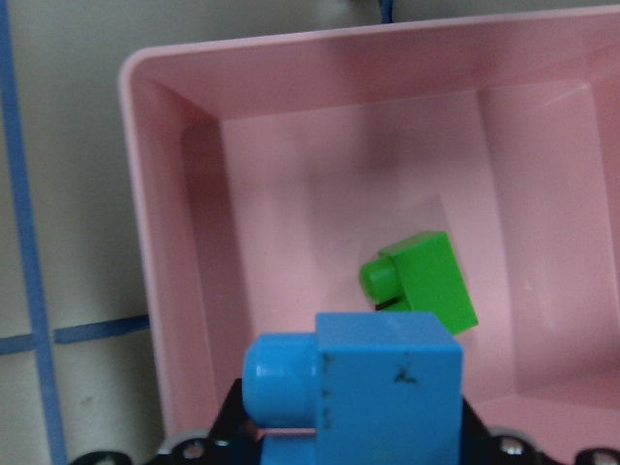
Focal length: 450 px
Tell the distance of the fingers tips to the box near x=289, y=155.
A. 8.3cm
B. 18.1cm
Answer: B. 18.1cm
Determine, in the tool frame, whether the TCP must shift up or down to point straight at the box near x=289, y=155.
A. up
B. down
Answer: A. up
